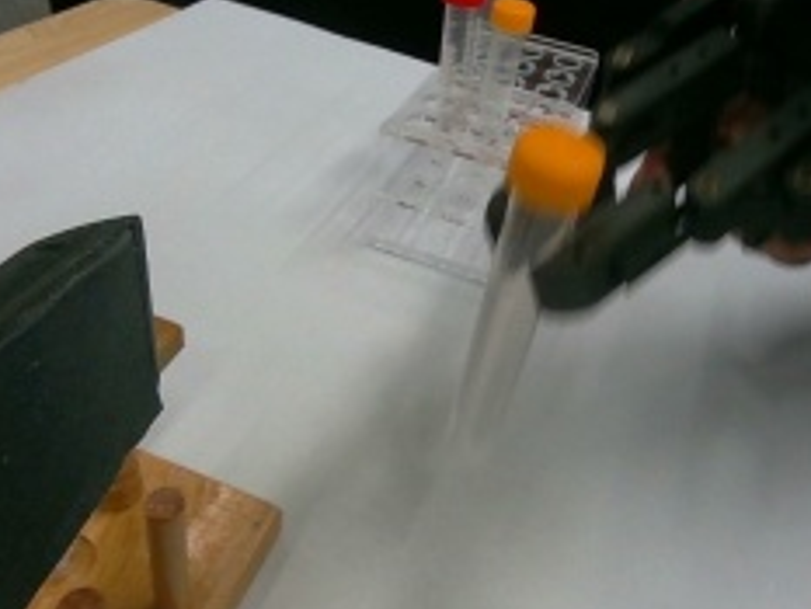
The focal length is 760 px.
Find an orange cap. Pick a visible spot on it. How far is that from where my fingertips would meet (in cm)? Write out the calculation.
Where the fingertips would meet: at (509, 270), depth ≈ 11.4 cm
Orange cap: at (555, 165), depth ≈ 16.8 cm
Forward = object depth - fingertip depth = 16.8 - 11.4 = 5.4 cm
Right of the fingertips ≈ 1.5 cm
Down from the fingertips ≈ -2.0 cm
Total distance = sqrt(forward^2 + right^2 + down^2) = sqrt(5.4^2 + 1.5^2 + (-2.0)^2) = 6.0 cm
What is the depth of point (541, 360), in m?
0.348
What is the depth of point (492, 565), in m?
0.263
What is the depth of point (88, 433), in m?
0.076
